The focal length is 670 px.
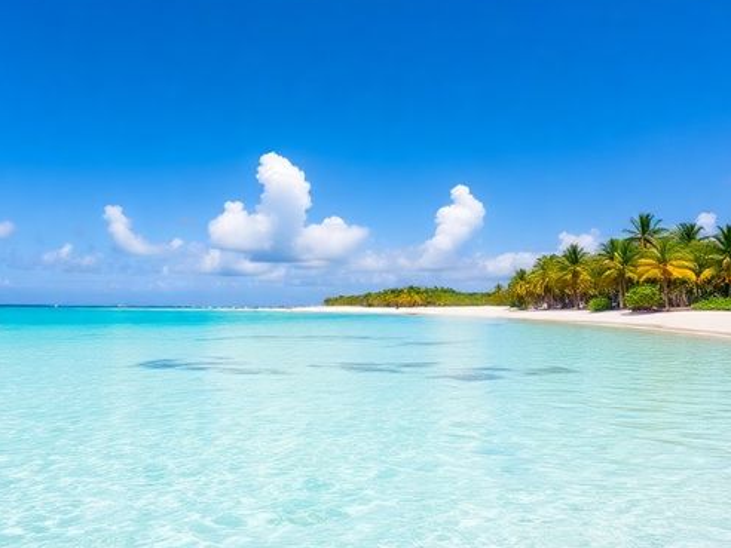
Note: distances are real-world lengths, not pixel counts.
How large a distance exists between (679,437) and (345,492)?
213 inches

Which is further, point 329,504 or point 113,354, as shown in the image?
point 113,354

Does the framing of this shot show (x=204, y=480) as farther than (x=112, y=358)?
No

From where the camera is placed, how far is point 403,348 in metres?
30.0

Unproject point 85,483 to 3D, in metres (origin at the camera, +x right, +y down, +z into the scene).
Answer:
(-3.27, 2.44, 7.55)

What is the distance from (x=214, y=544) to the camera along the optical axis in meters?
5.64

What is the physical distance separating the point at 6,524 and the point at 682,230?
70407mm

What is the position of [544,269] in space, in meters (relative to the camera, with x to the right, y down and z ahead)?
(20.59, -0.33, 79.65)

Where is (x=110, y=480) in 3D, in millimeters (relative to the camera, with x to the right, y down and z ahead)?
(-3019, 2447, 7686)

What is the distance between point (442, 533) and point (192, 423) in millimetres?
6674

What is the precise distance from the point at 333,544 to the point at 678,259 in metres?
58.1

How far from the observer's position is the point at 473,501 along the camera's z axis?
268 inches

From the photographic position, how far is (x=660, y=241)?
58.9 m

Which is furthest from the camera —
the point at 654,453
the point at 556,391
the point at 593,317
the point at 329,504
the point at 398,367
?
the point at 593,317

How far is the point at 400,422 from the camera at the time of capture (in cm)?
1141

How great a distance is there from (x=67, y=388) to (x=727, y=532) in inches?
576

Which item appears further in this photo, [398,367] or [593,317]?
[593,317]

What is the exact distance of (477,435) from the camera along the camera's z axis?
10161 mm

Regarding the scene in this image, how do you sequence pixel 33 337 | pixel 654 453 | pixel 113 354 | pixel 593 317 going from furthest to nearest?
pixel 593 317 > pixel 33 337 > pixel 113 354 > pixel 654 453

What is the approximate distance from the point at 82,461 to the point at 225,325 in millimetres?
54322

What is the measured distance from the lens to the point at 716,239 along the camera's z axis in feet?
183

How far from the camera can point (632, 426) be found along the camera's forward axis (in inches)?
420

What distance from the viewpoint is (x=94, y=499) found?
6.92 meters
